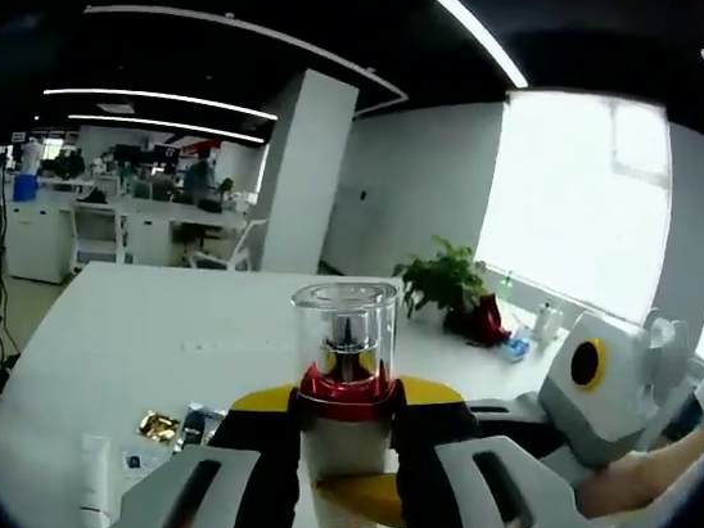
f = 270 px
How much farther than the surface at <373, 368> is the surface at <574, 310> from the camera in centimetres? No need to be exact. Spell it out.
One hundred fifty-one centimetres.
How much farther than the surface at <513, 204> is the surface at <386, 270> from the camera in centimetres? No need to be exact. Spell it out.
One hundred thirteen centimetres.
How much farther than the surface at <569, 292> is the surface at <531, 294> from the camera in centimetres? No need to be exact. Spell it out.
Twenty-six centimetres.
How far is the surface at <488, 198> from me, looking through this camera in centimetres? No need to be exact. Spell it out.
Two hundred twenty-nine centimetres.
